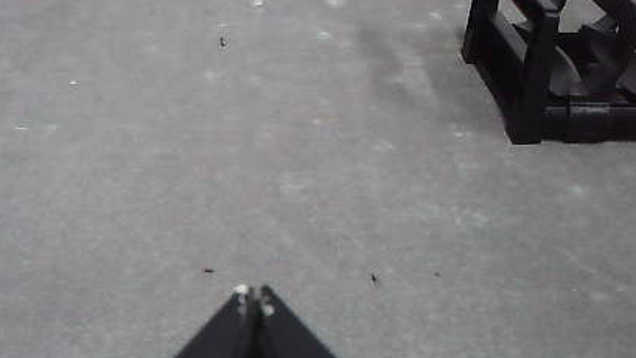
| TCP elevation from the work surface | 118 mm. |
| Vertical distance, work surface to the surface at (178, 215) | 0 mm. |
